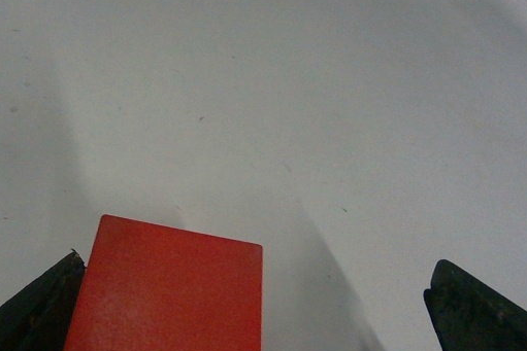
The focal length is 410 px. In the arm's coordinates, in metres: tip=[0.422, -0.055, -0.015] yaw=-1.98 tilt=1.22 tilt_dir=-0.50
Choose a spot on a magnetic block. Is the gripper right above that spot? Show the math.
Magnetic block: at (157, 322)
Where the gripper would land: (257, 269)
Offset right in the picture ≈ -0.024 m
Offset up in the picture ≈ -0.020 m
Picture right, in the arm's axes = (cos(yaw), sin(yaw)) = (cos(-1.98), sin(-1.98)) = (-0.398, -0.917)
Picture up, in the arm's axes = (-sin(yaw), cos(yaw)) = (0.917, -0.398)
Move = offset right × picture right + offset up × picture up = -0.024 × (-0.398, -0.917) + (-0.020) × (0.917, -0.398) = (-0.009, 0.030) m
Goal = tip + move = (0.422, -0.055) + (-0.009, 0.030) = (0.413, -0.025) m
Length of the move = √((-0.009)² + 0.030²) = 0.031 m
Lined up (within 0.02 m)? 0.031 ≥ 0.02, so no
